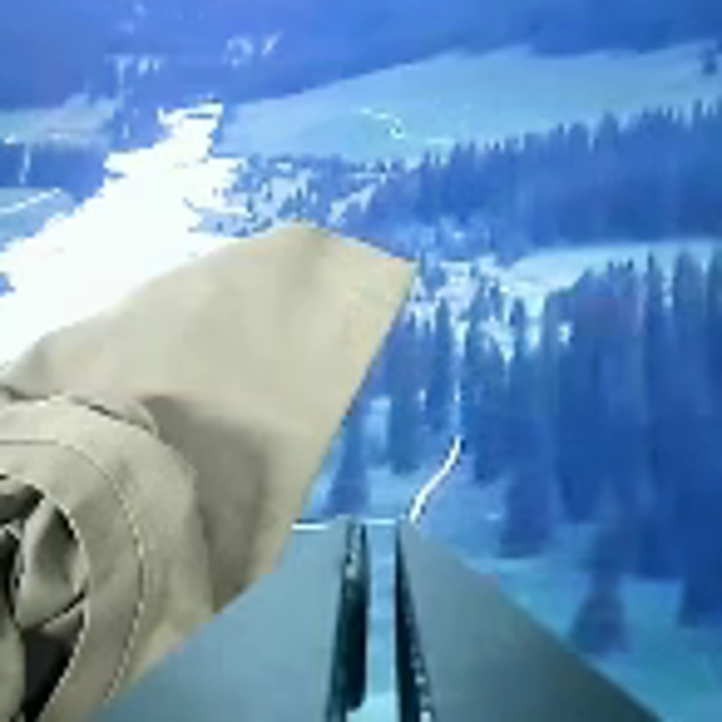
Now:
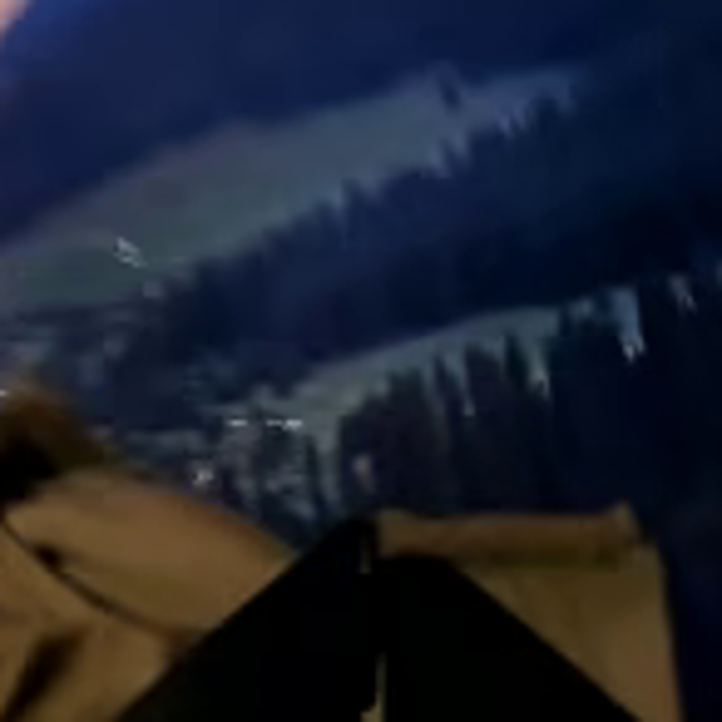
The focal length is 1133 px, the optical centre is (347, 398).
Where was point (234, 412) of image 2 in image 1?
[457, 270]
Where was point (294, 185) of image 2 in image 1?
[559, 105]
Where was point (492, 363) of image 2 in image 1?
[696, 270]
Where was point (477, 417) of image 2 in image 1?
[673, 308]
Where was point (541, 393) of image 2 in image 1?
out of view
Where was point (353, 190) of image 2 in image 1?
[606, 119]
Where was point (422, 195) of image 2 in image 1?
[667, 134]
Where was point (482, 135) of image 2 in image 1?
out of view
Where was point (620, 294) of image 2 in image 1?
out of view
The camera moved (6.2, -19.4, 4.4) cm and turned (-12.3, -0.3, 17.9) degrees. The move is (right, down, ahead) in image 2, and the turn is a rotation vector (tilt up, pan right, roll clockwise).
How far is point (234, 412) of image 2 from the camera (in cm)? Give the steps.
In image 1: (457, 270)
Lens distortion: small
Without the rotation = (457, 270) rotated by (12.3, 0.3, -17.9) degrees = (383, -13)
Shift in y = -13 − 412 = -425 px
Pixels from centre = -13 − 398 = -411 px
Depth = (focal length × move down − pixels from centre × move ahead) / shift = (1133 × (-19.4) − (-411) × 4.4) / (-425) = (-21980.2 − (-1808.4)) / (-425) = -20171.8 / (-425) = 47.5 cm
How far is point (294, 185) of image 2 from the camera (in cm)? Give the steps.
In image 1: (559, 105)
Lens distortion: small
Without the rotation = (559, 105) rotated by (12.3, 0.3, -17.9) degrees = (435, -230)
Shift in y = -230 − 185 = -415 px
Pixels from centre = -230 − 398 = -628 px
Depth = (focal length × move down − pixels from centre × move ahead) / shift = (1133 × (-19.4) − (-628) × 4.4) / (-415) = (-21980.2 − (-2763.2)) / (-415) = -19217 / (-415) = 46.3 cm
